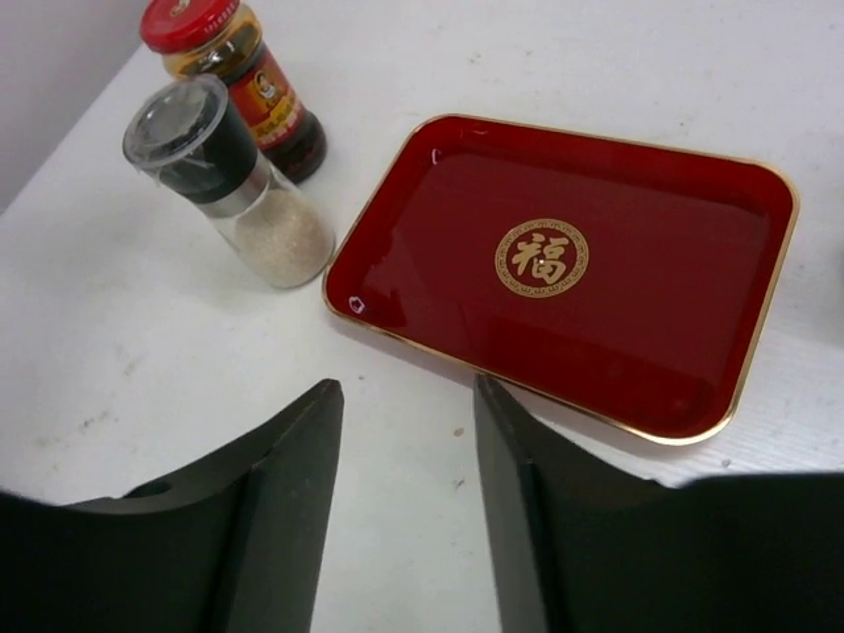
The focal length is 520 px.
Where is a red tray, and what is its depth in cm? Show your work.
Location: (596, 271)
Endpoints: (379, 188), (761, 321)
Apparent size = sqrt((761 - 379)**2 + (321 - 188)**2) = 404 px
Real size ~ 23.7 cm
Depth = focal length * real size / apparent size = 520 * 23.7 / 404 = 30.5 cm
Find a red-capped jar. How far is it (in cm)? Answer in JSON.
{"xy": [201, 36], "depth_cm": 29.7}
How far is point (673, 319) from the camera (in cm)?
27.4
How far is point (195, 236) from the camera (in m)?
0.417
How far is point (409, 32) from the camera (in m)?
0.451
